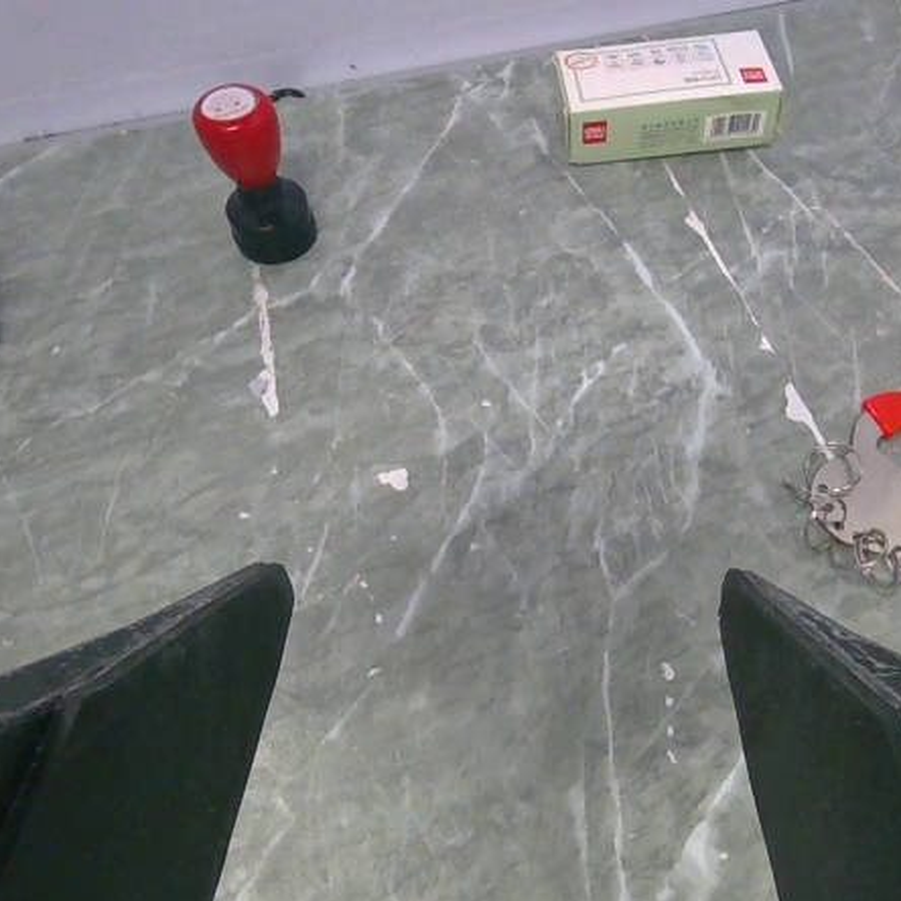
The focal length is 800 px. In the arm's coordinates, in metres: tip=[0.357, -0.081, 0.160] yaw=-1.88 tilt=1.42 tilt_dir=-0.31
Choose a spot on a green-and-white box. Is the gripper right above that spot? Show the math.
Green-and-white box: at (682, 96)
Where the gripper would land: (542, 767)
Error right in the image: about 0.069 m
Error up in the image: about 0.319 m
Image right, in the arm's axes = (cos(yaw), sin(yaw)) = (cos(-1.88), sin(-1.88)) = (-0.304, -0.953)
Image up, in the arm's axes = (-sin(yaw), cos(yaw)) = (0.953, -0.304)
Move = error right * image right + error up * image up = 0.069 * (-0.304, -0.953) + 0.319 * (0.953, -0.304) = (0.283, -0.163) m
New position = tip + move = (0.357, -0.081) + (0.283, -0.163) = (0.640, -0.244) m
Length of the move = sqrt(0.283^2 + (-0.163)^2) = 0.327 m
Lined up (within 0.02 m)? 0.327 >= 0.02, so no
